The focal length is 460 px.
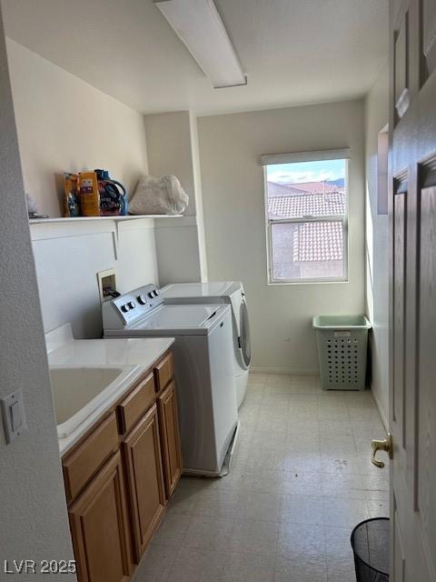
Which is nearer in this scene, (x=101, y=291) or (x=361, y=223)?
(x=101, y=291)

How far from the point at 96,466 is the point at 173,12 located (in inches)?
69.4

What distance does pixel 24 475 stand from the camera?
1012 millimetres

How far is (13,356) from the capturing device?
98 cm

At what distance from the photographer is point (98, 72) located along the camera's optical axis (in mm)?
2572

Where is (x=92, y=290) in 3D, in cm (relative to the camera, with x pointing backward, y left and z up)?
(-276, 76, 0)

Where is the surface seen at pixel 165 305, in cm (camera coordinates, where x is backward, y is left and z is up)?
(-321, 37, -10)

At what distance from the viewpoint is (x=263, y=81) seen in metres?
3.02

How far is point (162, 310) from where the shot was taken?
304cm

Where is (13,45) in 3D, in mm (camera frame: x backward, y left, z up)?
(-2072, 930, 1116)

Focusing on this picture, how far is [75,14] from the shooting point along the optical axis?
1850 mm

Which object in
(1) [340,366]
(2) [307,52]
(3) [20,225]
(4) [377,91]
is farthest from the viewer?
(1) [340,366]

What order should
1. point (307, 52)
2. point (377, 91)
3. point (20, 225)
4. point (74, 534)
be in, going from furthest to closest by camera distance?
1. point (377, 91)
2. point (307, 52)
3. point (74, 534)
4. point (20, 225)

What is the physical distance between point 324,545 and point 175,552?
696 millimetres

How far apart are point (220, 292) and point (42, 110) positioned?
1.63 m

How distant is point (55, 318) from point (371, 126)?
8.61 ft

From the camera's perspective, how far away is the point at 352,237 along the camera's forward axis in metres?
3.91

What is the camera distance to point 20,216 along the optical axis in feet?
3.32

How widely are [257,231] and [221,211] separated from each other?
374 mm

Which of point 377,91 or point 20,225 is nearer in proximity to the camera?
point 20,225

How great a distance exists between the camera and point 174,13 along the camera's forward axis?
1831mm

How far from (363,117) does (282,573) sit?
327cm

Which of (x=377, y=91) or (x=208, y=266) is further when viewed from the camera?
(x=208, y=266)
